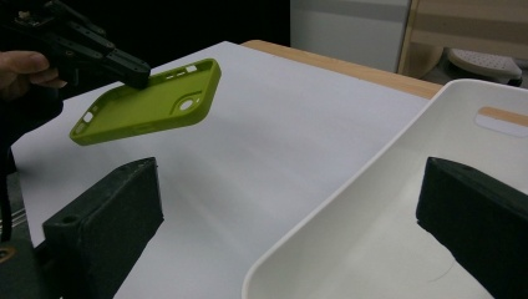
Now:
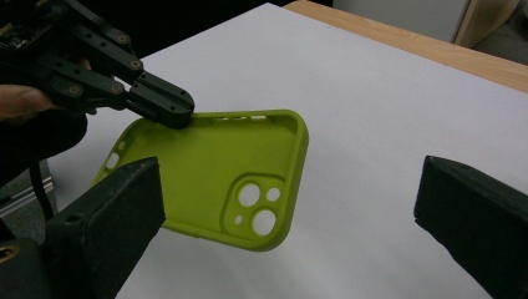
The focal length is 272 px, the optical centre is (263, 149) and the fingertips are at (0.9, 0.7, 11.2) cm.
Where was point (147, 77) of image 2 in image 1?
[118, 52]
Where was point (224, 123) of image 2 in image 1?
[170, 79]
